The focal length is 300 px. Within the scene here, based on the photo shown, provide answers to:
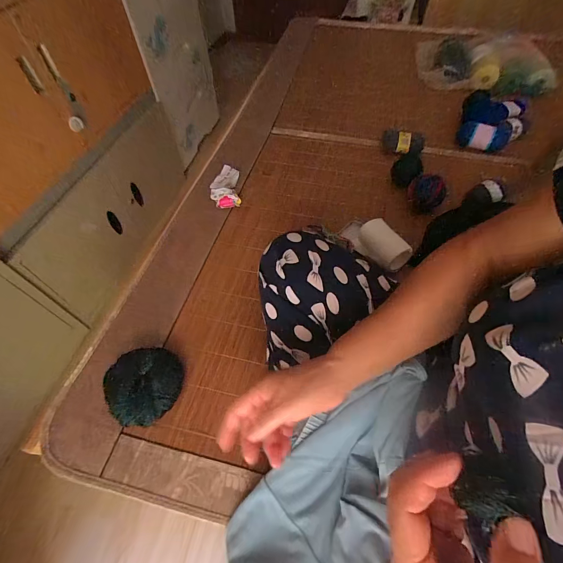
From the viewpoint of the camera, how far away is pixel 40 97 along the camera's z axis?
2.706ft

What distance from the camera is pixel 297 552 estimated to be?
1.080 ft

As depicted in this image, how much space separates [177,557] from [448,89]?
4.928ft

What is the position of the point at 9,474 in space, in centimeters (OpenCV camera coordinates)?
(-74.5, 53.0, 82.9)

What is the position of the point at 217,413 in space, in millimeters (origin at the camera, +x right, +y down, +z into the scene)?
(-96, 200, 458)

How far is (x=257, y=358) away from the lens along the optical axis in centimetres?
50.7

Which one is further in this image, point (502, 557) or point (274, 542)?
point (274, 542)

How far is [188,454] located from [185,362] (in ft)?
0.440

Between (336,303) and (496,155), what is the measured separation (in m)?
0.740

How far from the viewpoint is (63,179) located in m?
0.998

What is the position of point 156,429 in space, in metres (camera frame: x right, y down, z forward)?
(-0.184, 0.218, 0.446)

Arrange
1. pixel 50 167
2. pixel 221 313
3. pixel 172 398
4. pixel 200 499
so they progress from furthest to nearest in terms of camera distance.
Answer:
pixel 50 167 → pixel 221 313 → pixel 172 398 → pixel 200 499

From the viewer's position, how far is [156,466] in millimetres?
420

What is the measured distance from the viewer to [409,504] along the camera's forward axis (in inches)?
6.88

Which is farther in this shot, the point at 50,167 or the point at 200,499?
the point at 50,167

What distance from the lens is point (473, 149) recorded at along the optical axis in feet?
2.639

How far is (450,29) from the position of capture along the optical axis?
0.850 m

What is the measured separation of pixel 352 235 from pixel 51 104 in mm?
910

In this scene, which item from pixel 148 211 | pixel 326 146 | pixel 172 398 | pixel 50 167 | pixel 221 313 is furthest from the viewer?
pixel 148 211

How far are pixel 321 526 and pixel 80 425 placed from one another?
0.363 meters

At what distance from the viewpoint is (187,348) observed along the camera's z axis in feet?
1.670

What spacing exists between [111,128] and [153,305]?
811mm

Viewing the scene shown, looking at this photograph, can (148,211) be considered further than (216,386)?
Yes
